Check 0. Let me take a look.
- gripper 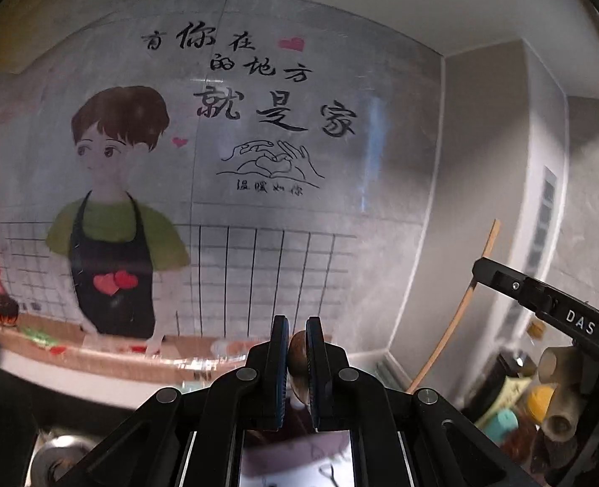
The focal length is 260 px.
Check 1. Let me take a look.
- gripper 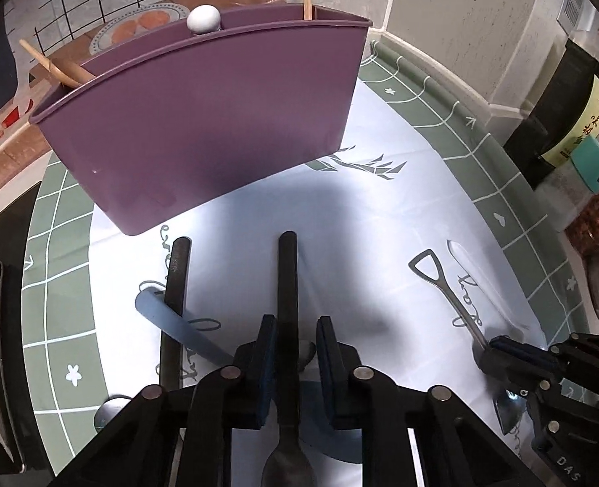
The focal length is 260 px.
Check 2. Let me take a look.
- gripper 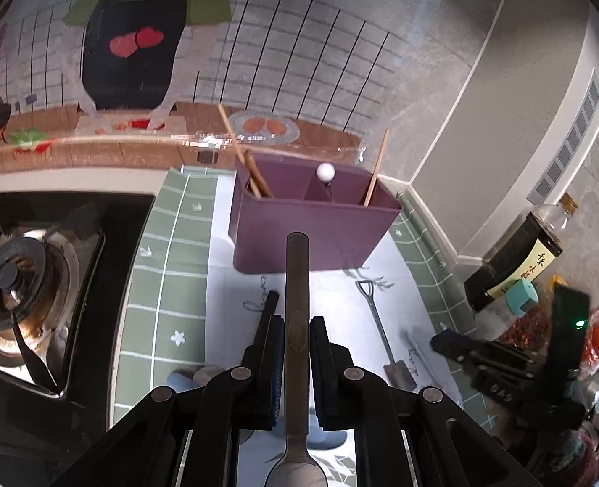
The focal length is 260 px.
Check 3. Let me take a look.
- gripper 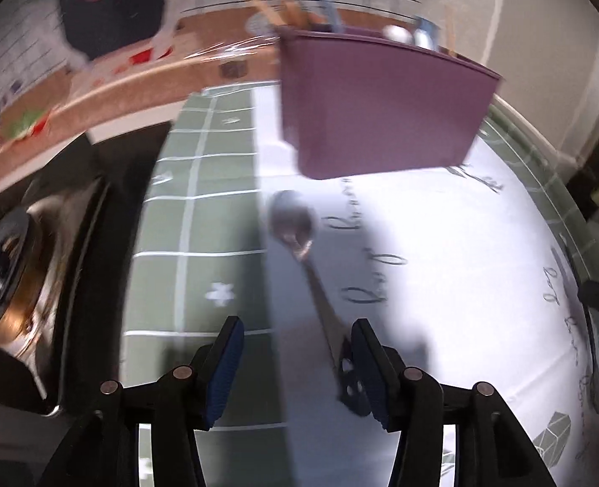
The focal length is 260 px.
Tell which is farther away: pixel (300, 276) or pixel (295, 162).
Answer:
Pixel (295, 162).
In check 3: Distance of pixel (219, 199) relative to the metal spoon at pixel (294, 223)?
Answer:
5.5 centimeters.
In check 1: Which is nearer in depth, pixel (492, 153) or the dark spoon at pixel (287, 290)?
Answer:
The dark spoon at pixel (287, 290).
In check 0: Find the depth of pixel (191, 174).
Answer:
32.2 centimeters.
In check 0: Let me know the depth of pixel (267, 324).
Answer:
42.6 centimeters.
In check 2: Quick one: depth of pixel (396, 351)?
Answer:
27.6 centimeters.
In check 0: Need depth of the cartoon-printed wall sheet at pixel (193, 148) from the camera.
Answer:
31.3 centimeters.
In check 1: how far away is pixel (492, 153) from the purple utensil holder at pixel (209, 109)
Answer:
24.8 centimeters.
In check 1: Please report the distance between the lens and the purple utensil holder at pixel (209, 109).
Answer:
11.0 centimeters.
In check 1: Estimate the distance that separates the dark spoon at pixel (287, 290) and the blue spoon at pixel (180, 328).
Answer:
6.2 centimeters.
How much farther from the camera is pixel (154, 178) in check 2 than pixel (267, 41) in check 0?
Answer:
6.7 centimeters.
